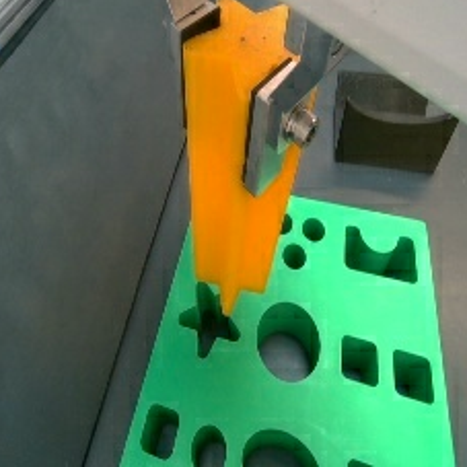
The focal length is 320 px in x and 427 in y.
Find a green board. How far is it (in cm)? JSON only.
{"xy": [352, 289], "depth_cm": 28.8}
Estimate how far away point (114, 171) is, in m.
0.377
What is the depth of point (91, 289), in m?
0.328
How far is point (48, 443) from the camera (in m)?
0.272
